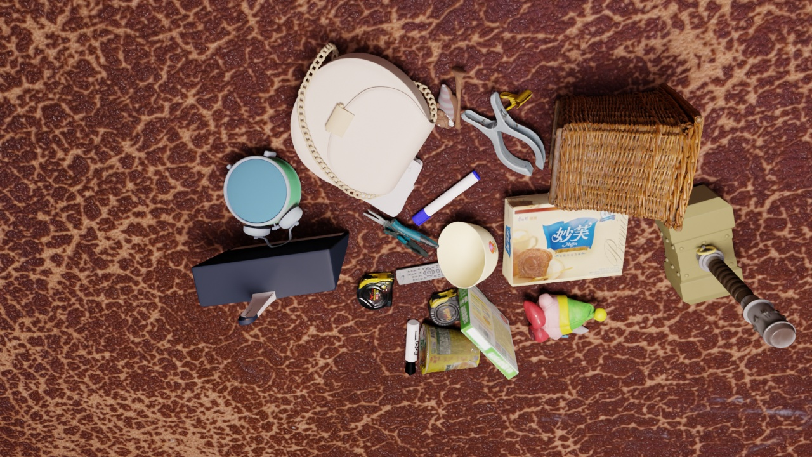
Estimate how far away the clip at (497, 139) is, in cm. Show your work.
Endpoints: (469, 109), (529, 176)
Real size ≈ 14.7 cm
Apparent size = √((529 - 469)² + (176 - 109)²) = 90 px
Focal length ≈ 580 px
Distance from the camera = focal length × real size / apparent size = 580 × 14.7 / 90 = 94.7 cm
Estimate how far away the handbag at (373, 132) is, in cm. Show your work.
Endpoints: (301, 82), (418, 153)
Real size ≈ 22.3 cm
Apparent size = √((418 - 301)² + (153 - 82)²) = 137 px
Distance from the camera = focal length × real size / apparent size = 580 × 22.3 / 137 = 94.4 cm
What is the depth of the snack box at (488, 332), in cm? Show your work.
Endpoints: (458, 289), (511, 378)
Real size ≈ 18.8 cm
Apparent size = √((511 - 458)² + (378 - 289)²) = 104 px
Distance from the camera = focal length × real size / apparent size = 580 × 18.8 / 104 = 104.8 cm
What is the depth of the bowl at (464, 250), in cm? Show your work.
Endpoints: (464, 222), (464, 288)
Real size ≈ 11.9 cm
Apparent size = 288 - 222 = 66 px
Distance from the camera = focal length × real size / apparent size = 580 × 11.9 / 66 = 104.6 cm
